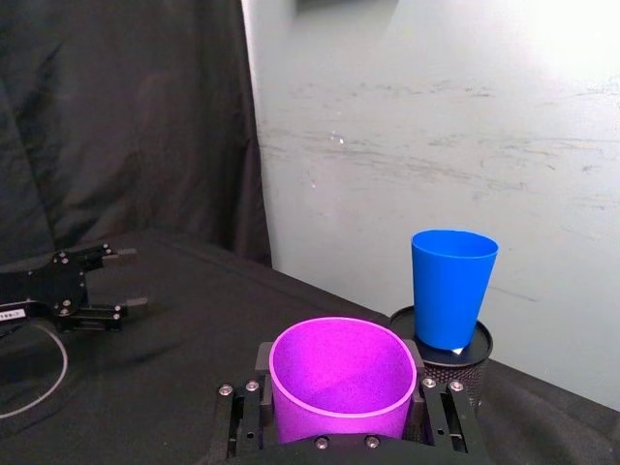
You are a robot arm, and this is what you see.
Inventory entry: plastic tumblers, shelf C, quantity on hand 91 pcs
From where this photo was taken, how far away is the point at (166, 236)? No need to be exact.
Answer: about 32 inches
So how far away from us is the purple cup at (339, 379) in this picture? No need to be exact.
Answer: about 7 inches
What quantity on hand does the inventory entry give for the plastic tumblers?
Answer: 91 pcs
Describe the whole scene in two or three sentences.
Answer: A bright magenta-purple cup is held between black gripper fingers at the bottom of the view, and a blue cup sits on a dark mesh container just behind it to the right. Another black robot gripper with a pale cable near it reaches in from the left over a surface covered in black cloth. A dark curtain hangs at the back left, and a scuffed whitish panel stands at the back right.
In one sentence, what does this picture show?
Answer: A gripper holds a bright purple cup in front of a blue cup that stands on a black mesh holder, with another robot gripper off to the left.
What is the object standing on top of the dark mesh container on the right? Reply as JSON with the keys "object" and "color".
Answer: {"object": "cup", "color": "blue"}
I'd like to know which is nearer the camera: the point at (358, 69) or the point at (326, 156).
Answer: the point at (358, 69)
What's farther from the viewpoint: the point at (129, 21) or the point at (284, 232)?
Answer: the point at (284, 232)
